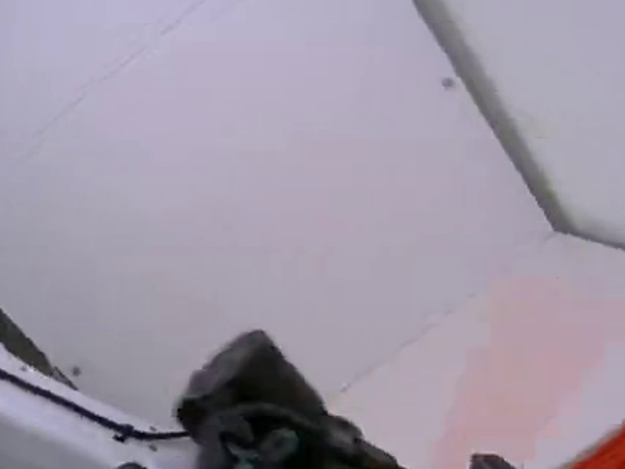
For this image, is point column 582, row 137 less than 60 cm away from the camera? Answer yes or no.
no
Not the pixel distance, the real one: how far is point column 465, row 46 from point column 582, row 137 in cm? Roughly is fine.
~24 cm
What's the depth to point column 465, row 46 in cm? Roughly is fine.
~88 cm
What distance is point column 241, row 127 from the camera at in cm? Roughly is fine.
~84 cm
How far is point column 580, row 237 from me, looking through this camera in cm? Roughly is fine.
~89 cm
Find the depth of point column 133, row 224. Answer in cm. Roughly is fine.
~84 cm
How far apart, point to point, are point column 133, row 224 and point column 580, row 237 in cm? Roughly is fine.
~69 cm
